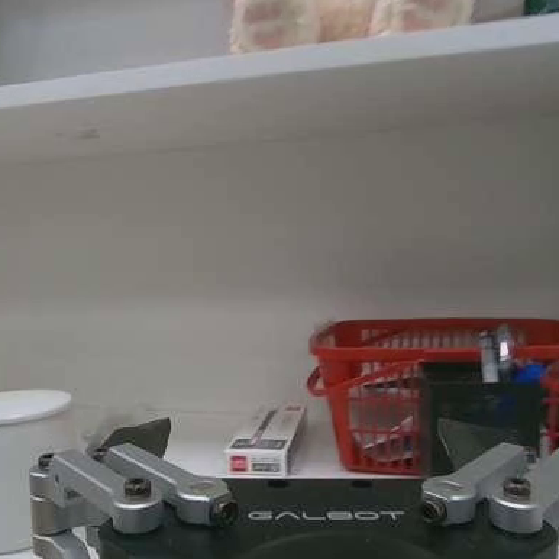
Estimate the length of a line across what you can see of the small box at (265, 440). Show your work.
Real size ≈ 6.2 cm
Edges: (232, 440), (297, 440)
Size in the image = 297 - 232 = 65 px
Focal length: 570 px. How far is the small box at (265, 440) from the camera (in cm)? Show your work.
Distance from the camera = focal length * real size / size in the image = 570 * 6.2 / 65 = 54.4 cm
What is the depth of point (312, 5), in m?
0.43
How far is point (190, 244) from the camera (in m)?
0.69
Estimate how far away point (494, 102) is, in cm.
51.9
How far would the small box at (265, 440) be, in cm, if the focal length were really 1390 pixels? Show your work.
Distance from the camera = focal length * real size / size in the image = 1390 * 6.2 / 65 = 132.6 cm
